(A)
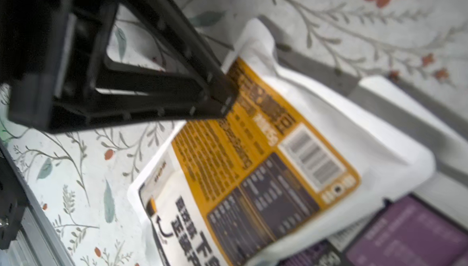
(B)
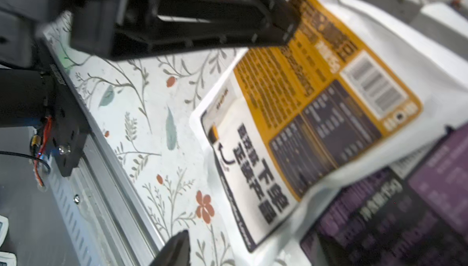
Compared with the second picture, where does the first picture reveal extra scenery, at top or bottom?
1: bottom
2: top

2: top

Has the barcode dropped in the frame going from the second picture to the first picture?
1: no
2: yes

2: yes

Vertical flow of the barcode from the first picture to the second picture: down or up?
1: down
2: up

2: up

